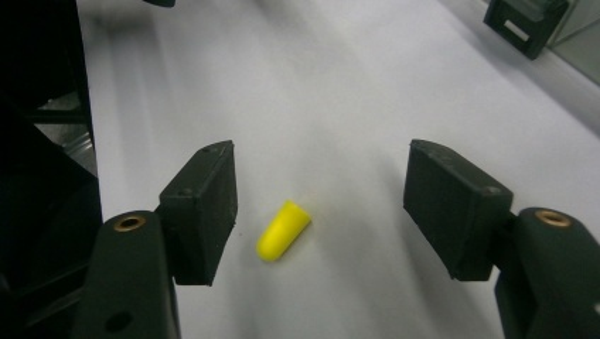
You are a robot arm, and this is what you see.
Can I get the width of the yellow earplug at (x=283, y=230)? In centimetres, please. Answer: ~1.1 cm.
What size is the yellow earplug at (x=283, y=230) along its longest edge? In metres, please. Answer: ~0.024 m.
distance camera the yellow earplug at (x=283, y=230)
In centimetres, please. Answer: ~11.5 cm.
